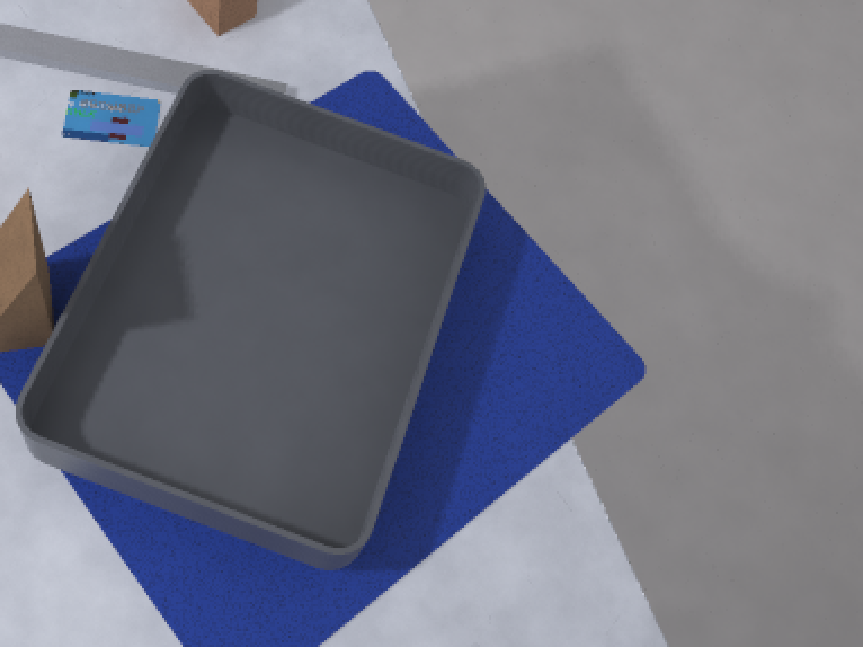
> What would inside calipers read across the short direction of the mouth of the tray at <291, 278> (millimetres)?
283 mm.
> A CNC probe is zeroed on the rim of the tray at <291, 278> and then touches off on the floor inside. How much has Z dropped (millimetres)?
55 mm.
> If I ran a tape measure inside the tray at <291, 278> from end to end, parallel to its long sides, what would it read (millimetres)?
369 mm.
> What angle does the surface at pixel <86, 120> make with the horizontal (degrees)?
0 degrees.
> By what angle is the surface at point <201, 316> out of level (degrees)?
0 degrees.
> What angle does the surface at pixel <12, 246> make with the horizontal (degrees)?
63 degrees.
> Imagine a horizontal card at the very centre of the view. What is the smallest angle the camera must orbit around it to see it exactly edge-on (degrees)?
64 degrees.
